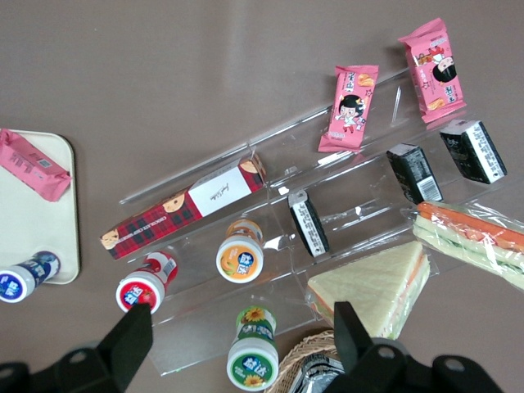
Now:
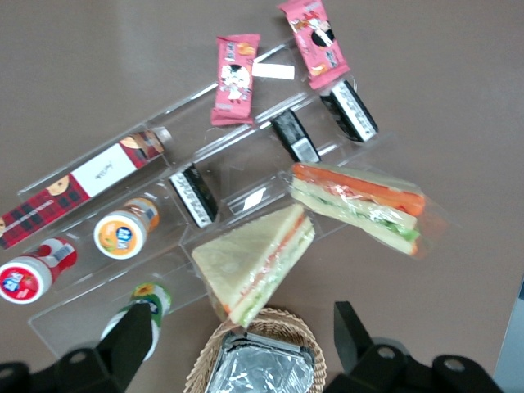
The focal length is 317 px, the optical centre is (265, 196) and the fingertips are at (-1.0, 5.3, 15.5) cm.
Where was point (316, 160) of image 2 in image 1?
[438, 198]
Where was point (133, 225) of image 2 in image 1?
[255, 251]
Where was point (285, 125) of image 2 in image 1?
[413, 163]
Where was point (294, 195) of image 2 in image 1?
[417, 233]
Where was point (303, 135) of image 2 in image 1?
[429, 173]
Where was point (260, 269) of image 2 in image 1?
[395, 308]
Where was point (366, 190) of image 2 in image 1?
[511, 239]
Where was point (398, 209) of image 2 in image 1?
out of view
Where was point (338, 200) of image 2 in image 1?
[476, 245]
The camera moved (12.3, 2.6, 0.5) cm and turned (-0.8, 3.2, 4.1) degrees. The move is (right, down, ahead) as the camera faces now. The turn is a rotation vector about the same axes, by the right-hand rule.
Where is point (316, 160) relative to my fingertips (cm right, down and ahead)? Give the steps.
Same point in image 1: (438, 198)
Lens distortion: small
Corrected for the turn = (438, 198) rotated by (0.8, -3.2, -4.1) degrees = (415, 182)
Disparity in x = 415 - 316 = 99 px
Pixels from centre = 415 - 265 = 150 px
Depth = (focal length * move right - pixels from centre * move ahead) / disparity = (317 * 12.3 - 150 * 0.5) / 99 = (3899.1 - 75) / 99 = 3824.1 / 99 = 38.6 cm
Right of the camera = (x - centre x) * depth / focal length = (316 - 265) * 38.6 / 317 = 6.2 cm
Down from the camera = (y - centre y) * depth / focal length = (160 - 196) * 38.6 / 317 = -4.4 cm
Offset = (right, down, depth) - fingertips = (6.2, -4.4, 38.6) - (-1.0, 5.3, 15.5) = (7.2, -9.7, 23.1) cm
Would the fingertips close on that exact spot? no
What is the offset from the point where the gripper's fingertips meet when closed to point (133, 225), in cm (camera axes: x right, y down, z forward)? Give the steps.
Same point in image 1: (255, 251)
Lens distortion: small
Corrected for the turn = (255, 251) rotated by (0.8, -3.2, -4.1) degrees = (241, 248)
Disparity in x = 241 - 133 = 108 px
Pixels from centre = 241 - 265 = -24 px
Depth = (focal length * move right - pixels from centre * move ahead) / disparity = (317 * 12.3 - (-24) * 0.5) / 108 = (3899.1 - (-12)) / 108 = 3911.1 / 108 = 36.2 cm
Right of the camera = (x - centre x) * depth / focal length = (133 - 265) * 36.2 / 317 = -15.1 cm
Down from the camera = (y - centre y) * depth / focal length = (225 - 196) * 36.2 / 317 = 3.3 cm
Offset = (right, down, depth) - fingertips = (-15.1, 3.3, 36.2) - (-1.0, 5.3, 15.5) = (-14.1, -2.0, 20.7) cm
Would the fingertips close on that exact spot? no
